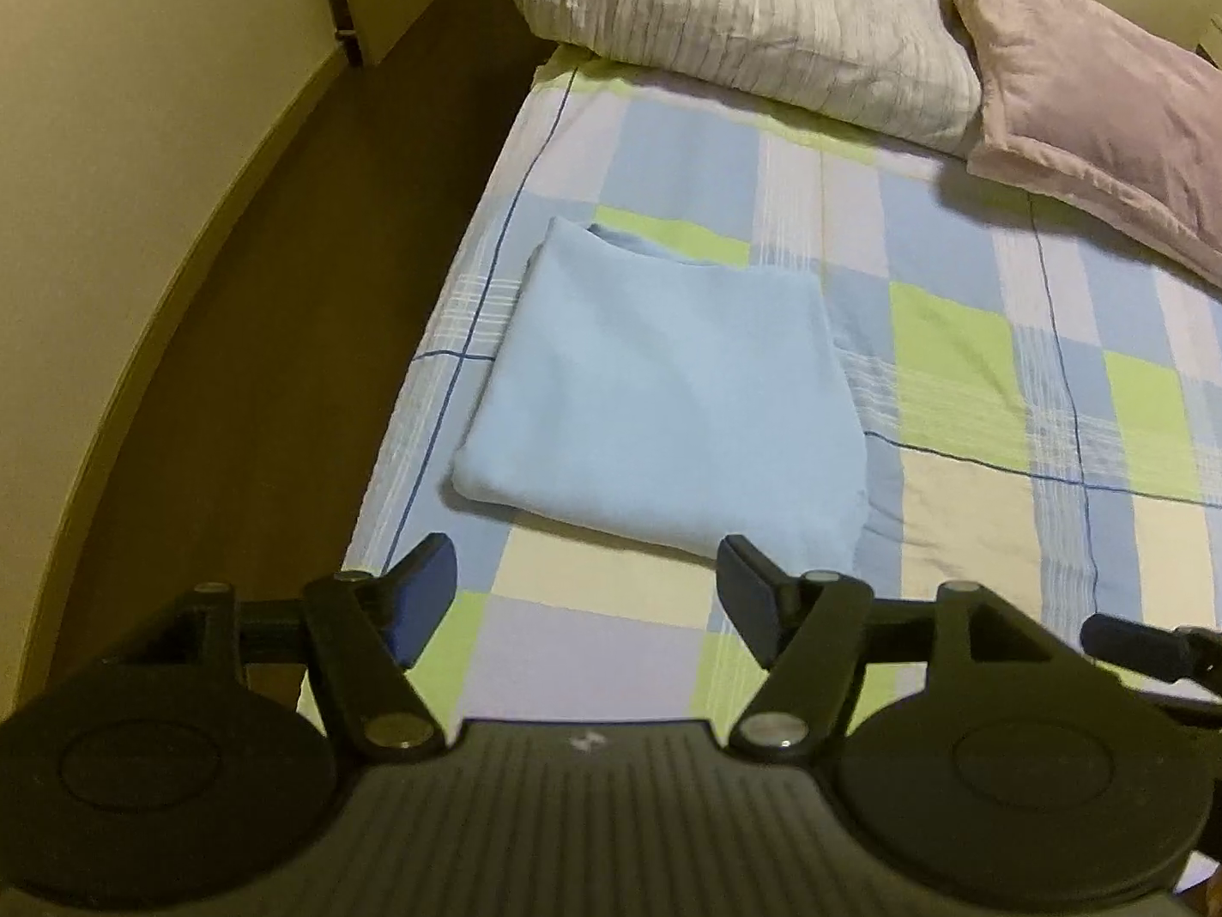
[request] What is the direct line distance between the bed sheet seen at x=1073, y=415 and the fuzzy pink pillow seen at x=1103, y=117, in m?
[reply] 0.353 m or so.
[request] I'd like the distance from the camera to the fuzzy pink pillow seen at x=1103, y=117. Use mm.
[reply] The fuzzy pink pillow seen at x=1103, y=117 sits about 495 mm away.
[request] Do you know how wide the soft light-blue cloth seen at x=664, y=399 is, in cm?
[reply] The soft light-blue cloth seen at x=664, y=399: about 28.6 cm.
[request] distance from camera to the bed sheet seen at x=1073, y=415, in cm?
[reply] Close to 50.0 cm.
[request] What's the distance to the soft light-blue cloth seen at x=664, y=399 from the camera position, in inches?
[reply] About 18.2 in.
